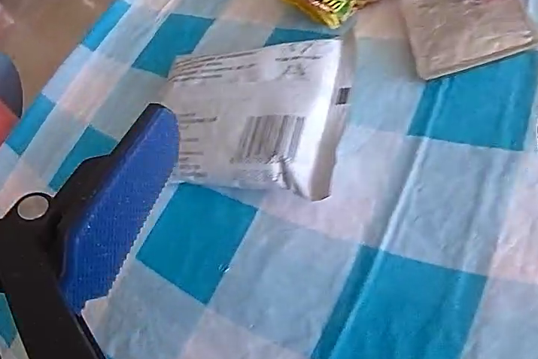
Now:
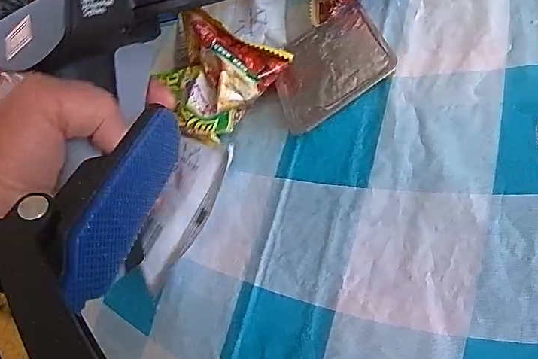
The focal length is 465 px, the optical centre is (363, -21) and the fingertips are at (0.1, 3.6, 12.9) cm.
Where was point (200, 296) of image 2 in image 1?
[296, 262]
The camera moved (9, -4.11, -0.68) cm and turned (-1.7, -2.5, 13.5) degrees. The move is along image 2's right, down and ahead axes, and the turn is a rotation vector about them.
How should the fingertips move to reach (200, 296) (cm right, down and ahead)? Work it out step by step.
In image 1: (296, 262)
Lens distortion: too large to triangulate
Depth by eye ~ 18.5 cm
Right of the camera ~ -8.3 cm
Down from the camera ~ 16.2 cm
Offset = (right, down, depth) - fingertips = (-8.3, 16.2, 18.5) - (0.1, 3.6, 12.9) = (-8.4, 12.6, 5.6) cm
Between the fingers? no
